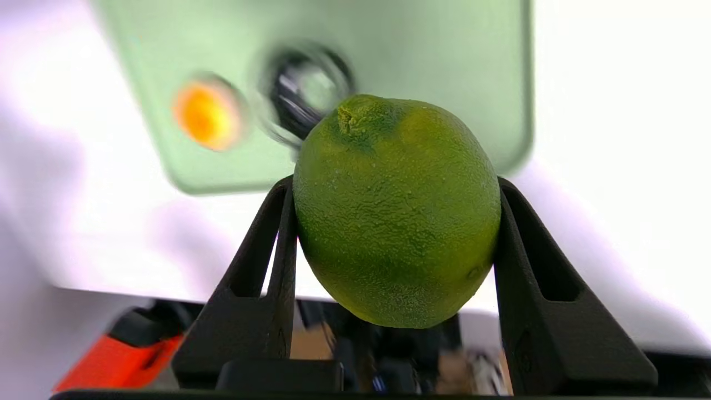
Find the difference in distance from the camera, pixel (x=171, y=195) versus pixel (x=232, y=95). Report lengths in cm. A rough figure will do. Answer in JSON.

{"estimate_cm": 10}

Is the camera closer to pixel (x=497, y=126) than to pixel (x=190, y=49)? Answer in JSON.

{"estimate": true}

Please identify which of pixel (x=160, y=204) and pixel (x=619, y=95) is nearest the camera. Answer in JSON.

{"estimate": "pixel (x=619, y=95)"}

